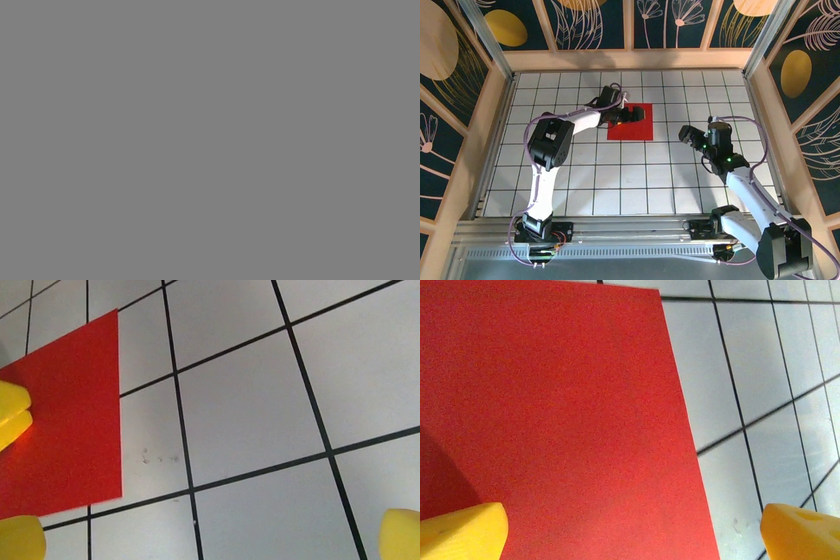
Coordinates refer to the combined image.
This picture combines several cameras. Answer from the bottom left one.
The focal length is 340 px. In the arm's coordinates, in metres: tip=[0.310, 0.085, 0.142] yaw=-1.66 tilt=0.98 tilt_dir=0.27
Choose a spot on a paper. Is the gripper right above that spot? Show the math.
Paper: pixel (67, 428)
Going straight down, the gripper lands at: (313, 545)
Error right in the picture ≈ -0.217 m
Error up in the picture ≈ 0.112 m
Picture right, in the arm's axes = (cos(yaw), sin(yaw)) = (cos(-1.66), sin(-1.66)) = (-0.089, -0.996)
Picture up, in the arm's axes = (-sin(yaw), cos(yaw)) = (0.996, -0.089)
Move = error right · picture right + error up · picture up = -0.217 · (-0.089, -0.996) + 0.112 · (0.996, -0.089) = (0.131, 0.206) m
Goal = tip + move = (0.310, 0.085) + (0.131, 0.206) = (0.441, 0.291) m
Length of the move = √(0.131² + 0.206²) = 0.244 m
Lined up (within 0.02 m)? 0.244 ≥ 0.02, so no
